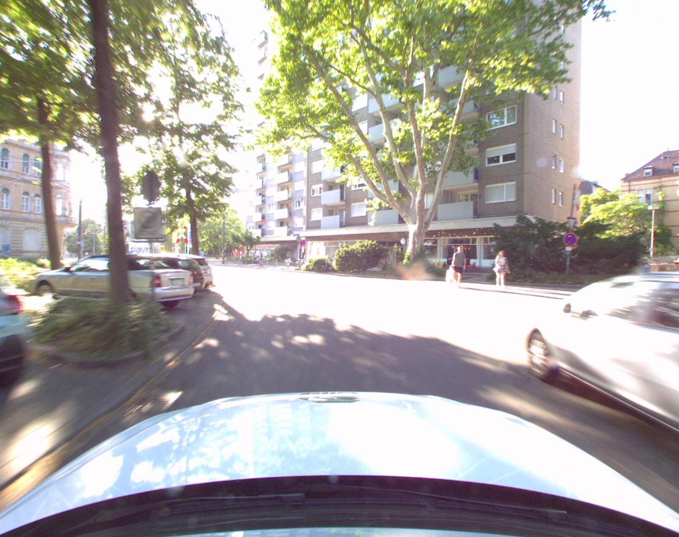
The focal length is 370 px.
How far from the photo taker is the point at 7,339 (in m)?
3.56

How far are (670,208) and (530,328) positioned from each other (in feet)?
251

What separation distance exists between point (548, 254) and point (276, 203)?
45598 mm

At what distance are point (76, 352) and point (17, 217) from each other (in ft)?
153

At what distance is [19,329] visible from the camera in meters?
3.70

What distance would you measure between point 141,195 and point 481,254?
23576 millimetres

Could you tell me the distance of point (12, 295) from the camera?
3734mm

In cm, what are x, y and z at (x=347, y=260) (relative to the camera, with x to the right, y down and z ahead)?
(48, -60, 2780)

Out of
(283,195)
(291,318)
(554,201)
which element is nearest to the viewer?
(291,318)

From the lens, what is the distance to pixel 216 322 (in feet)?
27.5

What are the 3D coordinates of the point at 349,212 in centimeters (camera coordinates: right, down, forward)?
(86, -595, 3887)

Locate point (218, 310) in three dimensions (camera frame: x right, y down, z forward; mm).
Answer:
(-3328, 1115, 9791)

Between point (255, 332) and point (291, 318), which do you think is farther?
point (291, 318)

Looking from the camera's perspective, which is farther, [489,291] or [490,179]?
[490,179]

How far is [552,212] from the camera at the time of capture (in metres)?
29.1

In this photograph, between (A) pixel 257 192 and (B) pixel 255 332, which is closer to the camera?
(B) pixel 255 332

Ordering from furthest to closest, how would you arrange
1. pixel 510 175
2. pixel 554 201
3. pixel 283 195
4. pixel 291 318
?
pixel 283 195
pixel 554 201
pixel 510 175
pixel 291 318

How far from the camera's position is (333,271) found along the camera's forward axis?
1140 inches

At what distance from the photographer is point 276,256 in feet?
157

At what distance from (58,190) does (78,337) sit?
4911 cm

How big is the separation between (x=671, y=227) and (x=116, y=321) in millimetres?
78582

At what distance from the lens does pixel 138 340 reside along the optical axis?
5.25m

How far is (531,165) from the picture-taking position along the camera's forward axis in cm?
2599
